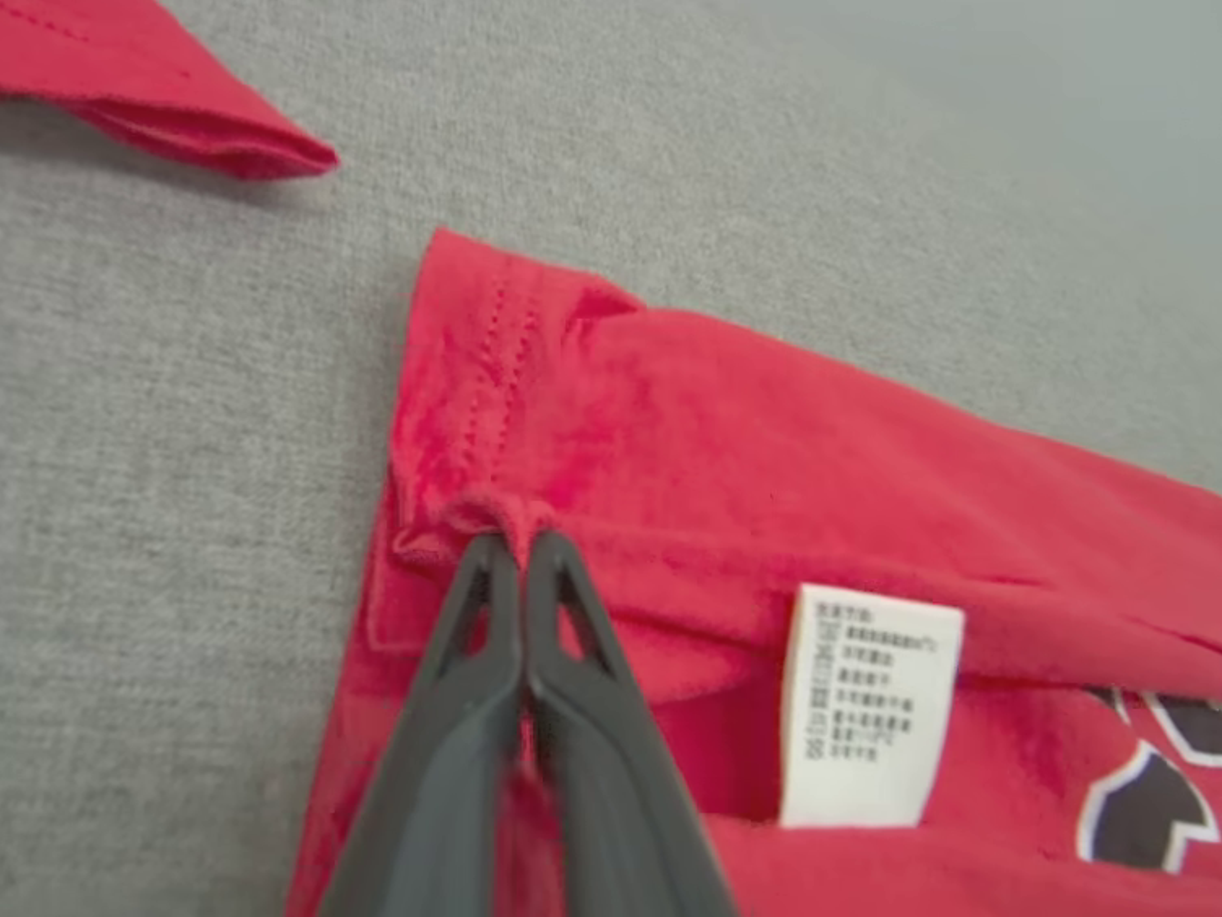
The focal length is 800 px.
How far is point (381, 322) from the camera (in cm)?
13.3
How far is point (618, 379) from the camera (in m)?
0.134
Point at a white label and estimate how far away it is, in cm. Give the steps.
Location: (868, 708)
Endpoints: (850, 827), (881, 598)
Size in pixels = sqrt((881 - 850)^2 + (827 - 598)^2) = 231 px
Physical size: about 3.3 cm
Depth = focal length * physical size / size in pixels = 800 * 3.3 / 231 = 11.4 cm
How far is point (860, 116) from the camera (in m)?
0.279
